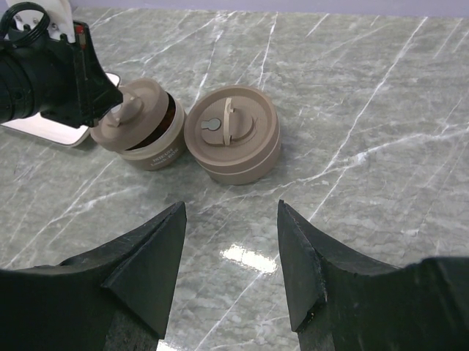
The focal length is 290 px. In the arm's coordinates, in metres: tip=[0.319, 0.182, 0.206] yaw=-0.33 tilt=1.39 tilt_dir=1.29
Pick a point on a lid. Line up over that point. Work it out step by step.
Lid: pixel (127, 124)
Where the gripper would land: (281, 275)
Error right in the picture ≈ -0.172 m
Error up in the picture ≈ 0.176 m
Picture right, in the arm's axes = (cos(yaw), sin(yaw)) = (cos(-0.33), sin(-0.33)) = (0.946, -0.324)
Picture up, in the arm's axes = (-sin(yaw), cos(yaw)) = (0.324, 0.946)
Move = error right × picture right + error up × picture up = -0.172 × (0.946, -0.324) + 0.176 × (0.324, 0.946) = (-0.106, 0.222) m
Goal = tip + move = (0.319, 0.182) + (-0.106, 0.222) = (0.213, 0.404) m
Length of the move = √((-0.106)² + 0.222²) = 0.246 m
Lined up before moving (within 0.02 m)? 0.246 ≥ 0.02, so no
